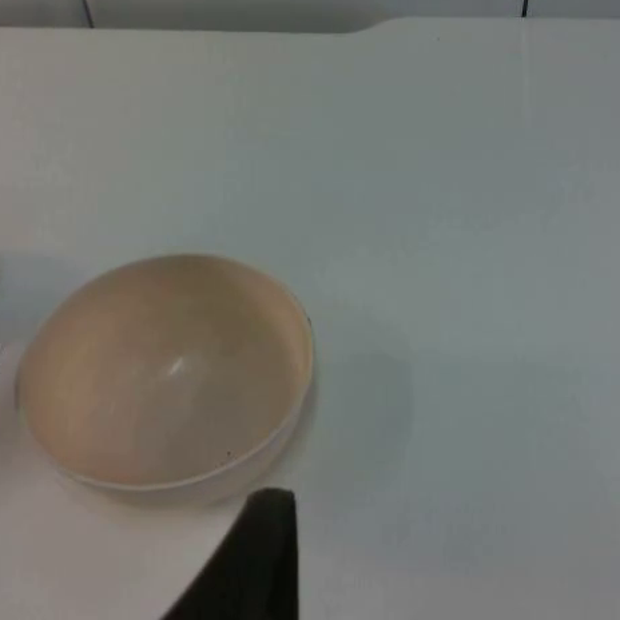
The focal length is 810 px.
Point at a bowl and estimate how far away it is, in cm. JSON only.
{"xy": [167, 374], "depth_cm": 47.3}
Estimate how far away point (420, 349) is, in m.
0.484
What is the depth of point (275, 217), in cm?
56.4
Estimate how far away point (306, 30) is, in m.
0.753
